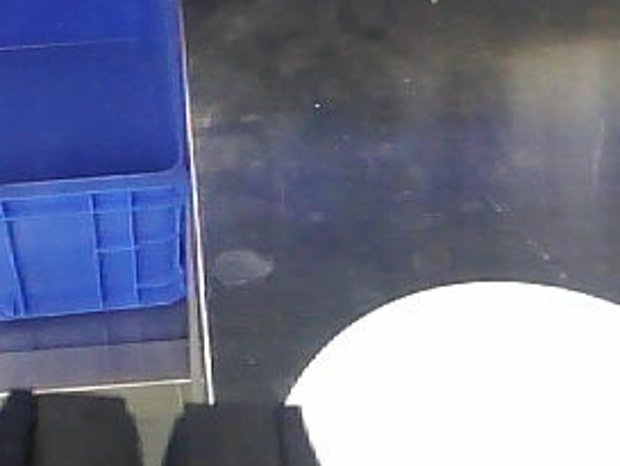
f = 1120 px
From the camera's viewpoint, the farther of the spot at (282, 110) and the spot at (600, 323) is the spot at (282, 110).
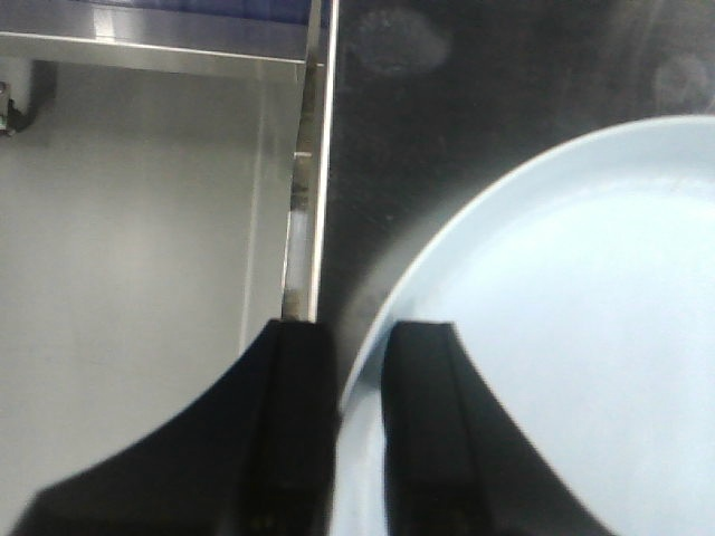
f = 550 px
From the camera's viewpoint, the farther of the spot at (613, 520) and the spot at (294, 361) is the spot at (613, 520).
